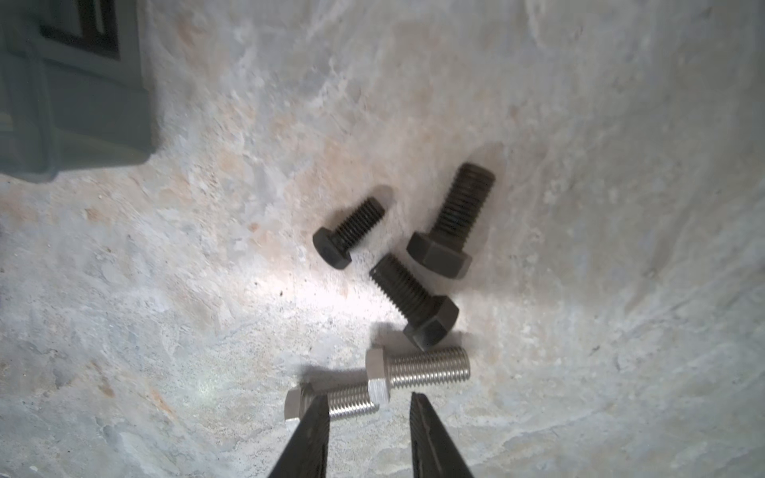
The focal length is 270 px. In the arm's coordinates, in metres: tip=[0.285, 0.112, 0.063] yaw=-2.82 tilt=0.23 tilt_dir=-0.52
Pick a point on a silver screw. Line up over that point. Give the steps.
Silver screw: pixel (348, 401)
Where the gripper would land: (380, 329)
Offset right in the image ≈ -0.016 m
Offset up in the image ≈ -0.036 m
Image right, in the arm's axes = (cos(yaw), sin(yaw)) = (cos(-2.82), sin(-2.82)) = (-0.949, -0.316)
Image up, in the arm's axes = (-sin(yaw), cos(yaw)) = (0.316, -0.949)
Move = offset right * image right + offset up * image up = -0.016 * (-0.949, -0.316) + (-0.036) * (0.316, -0.949) = (0.004, 0.039) m
New position = tip + move = (0.285, 0.112) + (0.004, 0.039) = (0.289, 0.151) m
Distance to move = sqrt(0.004^2 + 0.039^2) = 0.039 m
Lined up to begin with (within 0.02 m)? 0.039 >= 0.02, so no
